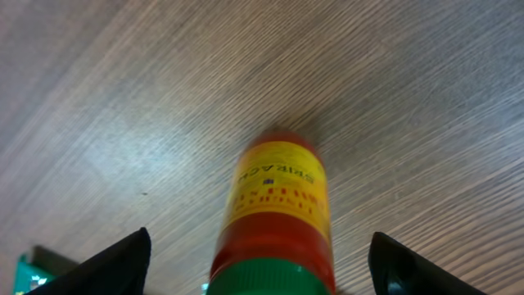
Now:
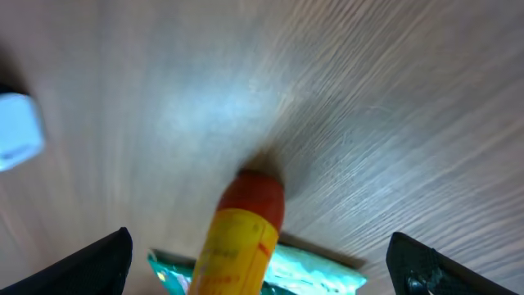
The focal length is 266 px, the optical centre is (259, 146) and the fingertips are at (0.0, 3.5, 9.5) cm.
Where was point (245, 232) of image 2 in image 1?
[313, 167]
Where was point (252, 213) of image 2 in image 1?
[311, 155]
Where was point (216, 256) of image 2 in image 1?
[286, 172]
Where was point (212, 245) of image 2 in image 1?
[272, 163]
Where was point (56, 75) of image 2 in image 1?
out of view
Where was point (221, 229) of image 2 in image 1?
[280, 154]
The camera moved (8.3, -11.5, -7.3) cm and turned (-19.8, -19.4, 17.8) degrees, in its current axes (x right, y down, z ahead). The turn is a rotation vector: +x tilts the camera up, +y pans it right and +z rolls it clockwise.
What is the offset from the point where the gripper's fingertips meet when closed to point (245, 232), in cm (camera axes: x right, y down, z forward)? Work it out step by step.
In image 1: (313, 167)
Lens distortion: small
Without the rotation = (313, 167) rotated by (19.8, 19.4, -17.8) degrees = (412, 32)
Shift in y = 32 - 232 = -200 px
Pixels from centre = 32 - 146 = -114 px
Depth = (focal length × move down - pixels from centre × move ahead) / shift = (266 × (-11.5) - (-114) × (-7.3)) / (-200) = (-3059 - 832.2) / (-200) = -3891.2 / (-200) = 19.5 cm
Right of the camera = (x - centre x) × depth / focal length = (245 - 259) × 19.5 / 266 = -1.0 cm
Down from the camera = (y - centre y) × depth / focal length = (232 - 146) × 19.5 / 266 = 6.3 cm
From the fingertips = (right, down, depth) - fingertips = (-1.0, 6.3, 19.5) - (0.0, 3.5, 9.5) = (-1.0, 2.8, 10.0) cm
If I closed now, would that point be between the fingertips? no
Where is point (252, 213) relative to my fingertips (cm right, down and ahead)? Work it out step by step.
In image 1: (311, 155)
Lens distortion: small
Without the rotation = (311, 155) rotated by (19.8, 19.4, -17.8) degrees = (406, 19)
Shift in y = 19 - 213 = -194 px
Pixels from centre = 19 - 146 = -127 px
Depth = (focal length × move down - pixels from centre × move ahead) / shift = (266 × (-11.5) - (-127) × (-7.3)) / (-194) = (-3059 - 927.1) / (-194) = -3986.1 / (-194) = 20.5 cm
Right of the camera = (x - centre x) × depth / focal length = (252 - 259) × 20.5 / 266 = -0.5 cm
Down from the camera = (y - centre y) × depth / focal length = (213 - 146) × 20.5 / 266 = 5.2 cm
From the fingertips = (right, down, depth) - fingertips = (-0.5, 5.2, 20.5) - (0.0, 3.5, 9.5) = (-0.5, 1.7, 11.0) cm
If I closed now, would that point be between the fingertips? no
